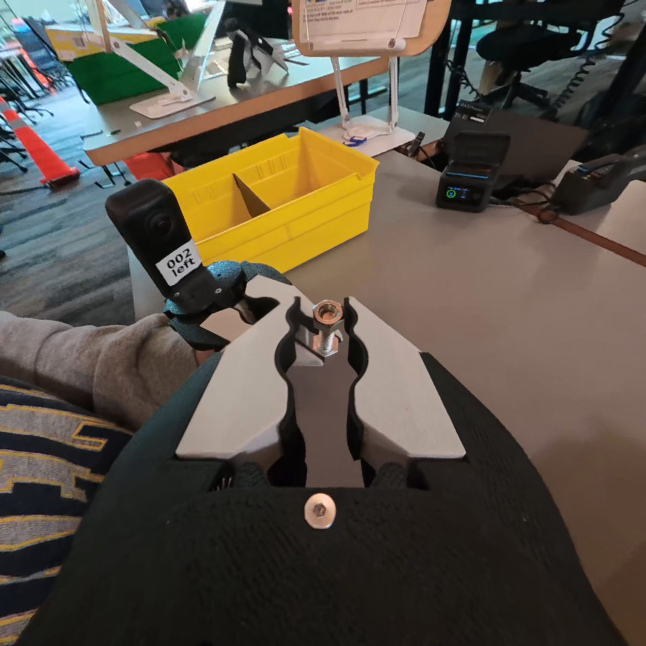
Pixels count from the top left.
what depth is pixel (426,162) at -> Maybe 61.3 cm.
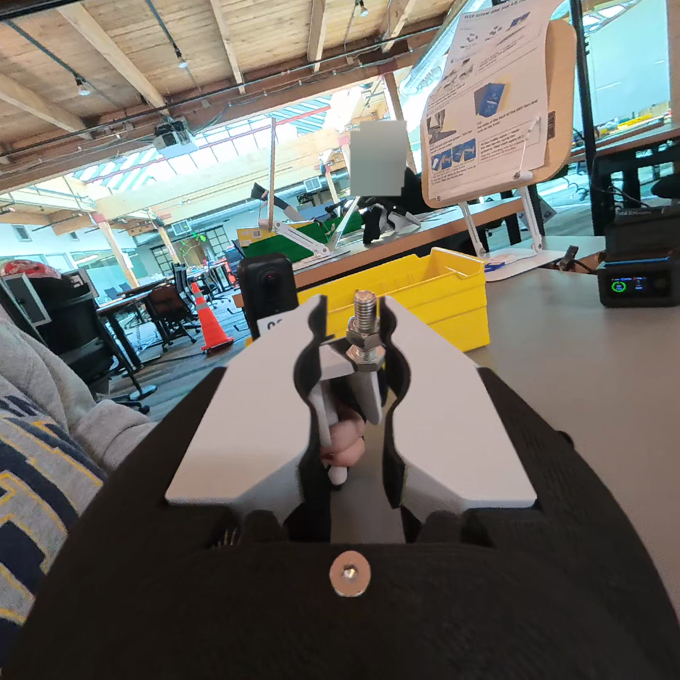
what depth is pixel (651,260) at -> Maybe 35.7 cm.
